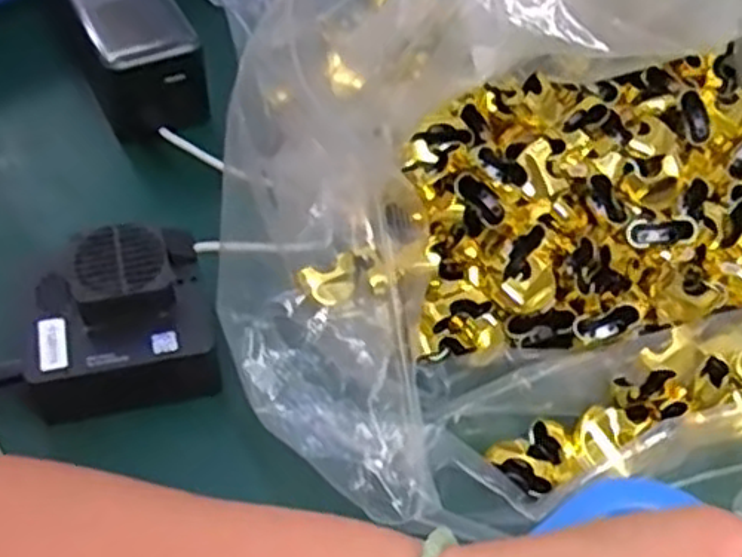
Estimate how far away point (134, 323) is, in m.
0.346
